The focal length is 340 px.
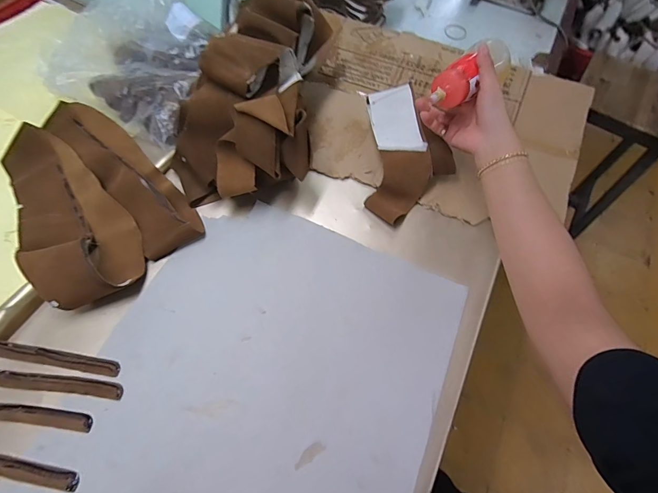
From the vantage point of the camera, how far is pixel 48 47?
60.3 centimetres

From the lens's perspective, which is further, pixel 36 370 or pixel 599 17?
pixel 599 17

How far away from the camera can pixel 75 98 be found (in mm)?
580

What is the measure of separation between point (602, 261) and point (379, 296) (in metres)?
1.327

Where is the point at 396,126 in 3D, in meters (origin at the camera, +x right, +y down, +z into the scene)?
(0.107, -0.191, 0.538)

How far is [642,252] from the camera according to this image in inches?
55.80

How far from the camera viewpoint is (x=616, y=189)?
1.011 m

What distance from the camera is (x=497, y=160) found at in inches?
16.05

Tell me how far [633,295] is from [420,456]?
1368mm

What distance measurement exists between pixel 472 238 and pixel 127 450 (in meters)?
0.508

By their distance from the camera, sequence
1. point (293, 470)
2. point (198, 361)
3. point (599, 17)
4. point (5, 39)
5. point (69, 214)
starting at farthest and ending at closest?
point (599, 17) > point (5, 39) > point (69, 214) > point (198, 361) > point (293, 470)

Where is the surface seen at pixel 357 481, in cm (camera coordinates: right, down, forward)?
(3.1, 25.4, 37.5)

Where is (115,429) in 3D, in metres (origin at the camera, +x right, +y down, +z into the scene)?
(-0.239, 0.205, 0.392)

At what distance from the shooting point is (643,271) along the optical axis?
129.7cm

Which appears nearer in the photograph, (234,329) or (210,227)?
(234,329)

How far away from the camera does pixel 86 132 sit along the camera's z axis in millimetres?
574

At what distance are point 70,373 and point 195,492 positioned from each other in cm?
20.5

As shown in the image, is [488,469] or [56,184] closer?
[56,184]

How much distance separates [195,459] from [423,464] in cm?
24.8

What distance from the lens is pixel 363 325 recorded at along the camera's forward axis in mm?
443

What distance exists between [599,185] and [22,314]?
1616mm

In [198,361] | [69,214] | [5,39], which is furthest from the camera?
[5,39]

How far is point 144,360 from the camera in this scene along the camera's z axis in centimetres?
42.2
